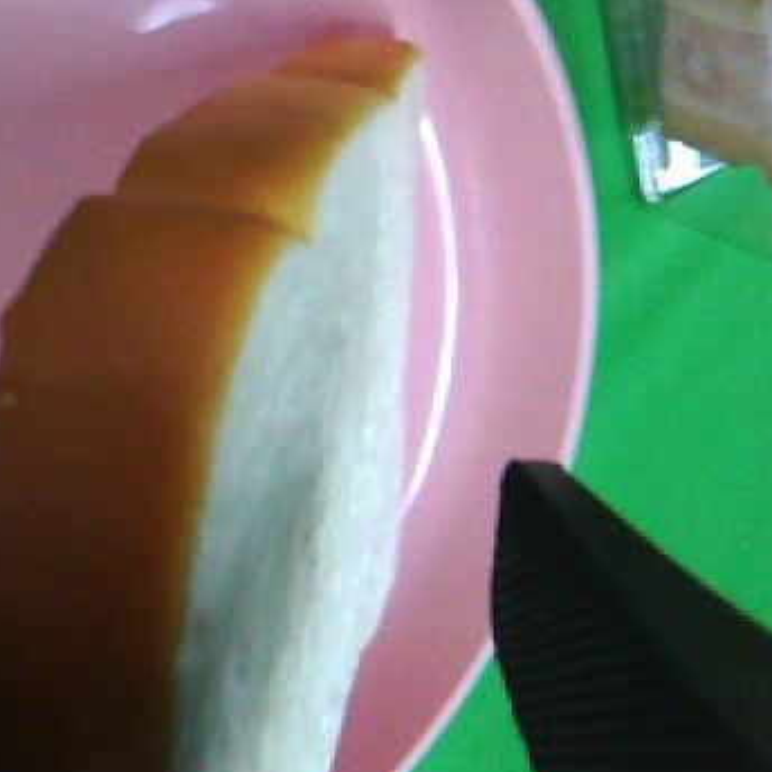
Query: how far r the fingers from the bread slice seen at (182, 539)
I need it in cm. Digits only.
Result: 4.4
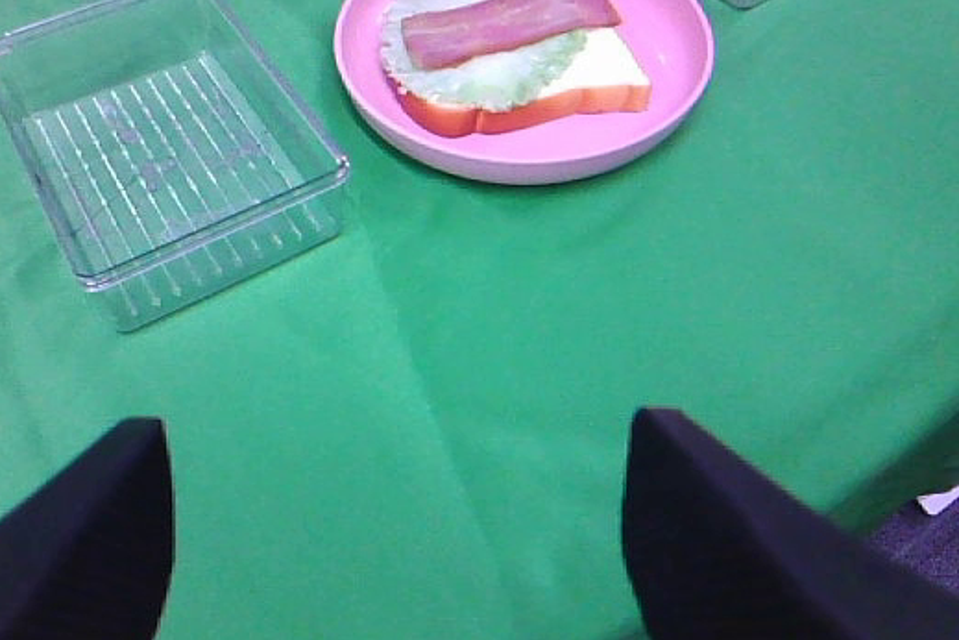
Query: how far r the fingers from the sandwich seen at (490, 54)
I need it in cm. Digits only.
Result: 41.2
